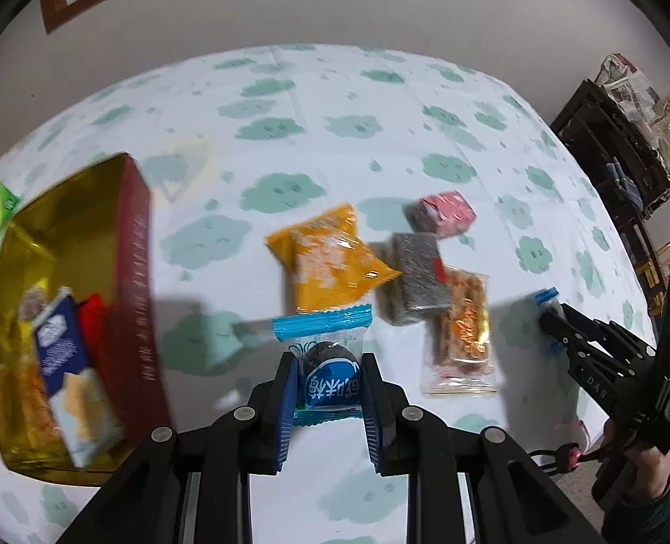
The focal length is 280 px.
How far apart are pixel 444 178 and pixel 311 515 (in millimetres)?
309

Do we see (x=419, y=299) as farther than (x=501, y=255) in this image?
No

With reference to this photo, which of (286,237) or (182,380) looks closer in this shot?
(182,380)

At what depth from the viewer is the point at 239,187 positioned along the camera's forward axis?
0.22 meters

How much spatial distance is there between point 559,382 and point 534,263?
0.12m

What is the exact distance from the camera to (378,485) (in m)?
0.14

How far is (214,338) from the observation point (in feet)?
0.54

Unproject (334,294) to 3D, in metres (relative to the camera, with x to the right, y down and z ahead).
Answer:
(0.000, 0.014, 0.172)

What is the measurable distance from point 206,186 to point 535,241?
33.6 cm

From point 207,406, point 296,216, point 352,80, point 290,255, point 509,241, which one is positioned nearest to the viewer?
point 207,406

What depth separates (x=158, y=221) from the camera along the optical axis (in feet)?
0.64

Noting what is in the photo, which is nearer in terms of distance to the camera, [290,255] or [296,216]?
[290,255]

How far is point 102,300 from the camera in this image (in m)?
0.15

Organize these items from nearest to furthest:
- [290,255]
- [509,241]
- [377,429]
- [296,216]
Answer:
[377,429], [290,255], [296,216], [509,241]

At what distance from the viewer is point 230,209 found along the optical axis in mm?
206

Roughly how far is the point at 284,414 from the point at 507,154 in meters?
0.41

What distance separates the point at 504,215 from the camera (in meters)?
0.25

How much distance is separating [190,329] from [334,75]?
37.0 cm

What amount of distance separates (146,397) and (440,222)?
232 millimetres

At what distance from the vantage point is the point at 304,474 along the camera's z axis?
13.7 centimetres

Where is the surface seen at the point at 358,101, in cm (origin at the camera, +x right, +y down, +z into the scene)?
(3.0, -21.3, 29.8)

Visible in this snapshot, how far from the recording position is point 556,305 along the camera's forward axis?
0.20 metres

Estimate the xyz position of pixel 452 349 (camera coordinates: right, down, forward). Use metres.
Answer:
(0.079, 0.051, 0.168)
